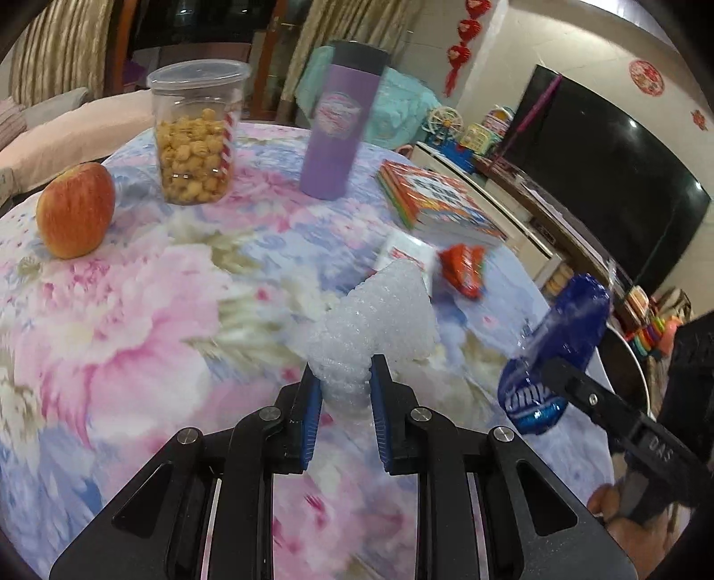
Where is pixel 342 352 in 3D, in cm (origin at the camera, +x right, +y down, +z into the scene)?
(0.0, 2.1, 9.7)

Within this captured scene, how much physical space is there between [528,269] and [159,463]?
1422 millimetres

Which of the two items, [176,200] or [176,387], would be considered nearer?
[176,387]

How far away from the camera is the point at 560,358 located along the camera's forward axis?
0.09 meters

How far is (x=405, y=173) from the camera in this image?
381mm

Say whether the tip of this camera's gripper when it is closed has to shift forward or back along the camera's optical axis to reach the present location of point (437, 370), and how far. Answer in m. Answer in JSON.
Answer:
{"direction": "forward", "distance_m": 0.056}

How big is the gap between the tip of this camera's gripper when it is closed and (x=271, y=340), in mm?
60

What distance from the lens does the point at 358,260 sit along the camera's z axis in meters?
0.25

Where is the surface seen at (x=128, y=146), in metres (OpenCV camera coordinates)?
(-0.365, -0.250, 0.308)

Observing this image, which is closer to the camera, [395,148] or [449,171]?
[449,171]

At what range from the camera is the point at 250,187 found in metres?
0.29

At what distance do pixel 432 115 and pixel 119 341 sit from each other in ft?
6.26

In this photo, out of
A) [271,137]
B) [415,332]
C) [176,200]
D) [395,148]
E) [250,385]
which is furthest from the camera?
[395,148]

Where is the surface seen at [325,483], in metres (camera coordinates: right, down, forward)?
(-0.010, 0.101, 0.121)

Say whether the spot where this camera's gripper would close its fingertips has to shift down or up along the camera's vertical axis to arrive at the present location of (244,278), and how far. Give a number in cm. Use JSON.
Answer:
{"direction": "up", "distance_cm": 4.6}

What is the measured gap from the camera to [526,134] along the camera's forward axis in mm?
1025

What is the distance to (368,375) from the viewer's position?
99mm

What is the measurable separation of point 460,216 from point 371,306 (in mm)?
293

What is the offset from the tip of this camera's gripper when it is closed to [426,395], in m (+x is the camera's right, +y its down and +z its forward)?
(0.056, 0.034, 0.041)

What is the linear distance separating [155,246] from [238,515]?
0.23m

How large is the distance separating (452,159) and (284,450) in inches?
69.71

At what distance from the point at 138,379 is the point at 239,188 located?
9.29 inches

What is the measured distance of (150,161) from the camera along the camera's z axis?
0.930 feet

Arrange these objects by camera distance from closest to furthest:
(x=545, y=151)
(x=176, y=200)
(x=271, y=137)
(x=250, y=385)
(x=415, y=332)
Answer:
(x=415, y=332), (x=250, y=385), (x=176, y=200), (x=271, y=137), (x=545, y=151)

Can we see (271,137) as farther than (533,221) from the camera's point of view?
No

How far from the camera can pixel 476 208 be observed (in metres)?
0.39

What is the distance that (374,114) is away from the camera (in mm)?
1403
